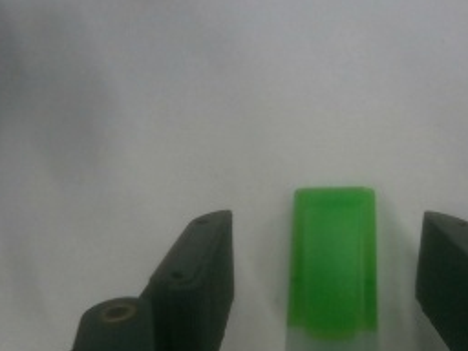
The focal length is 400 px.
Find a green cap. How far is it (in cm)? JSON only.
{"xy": [331, 302], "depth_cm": 10.9}
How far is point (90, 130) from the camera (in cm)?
15.5
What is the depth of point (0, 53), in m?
0.175
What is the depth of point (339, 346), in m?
0.107
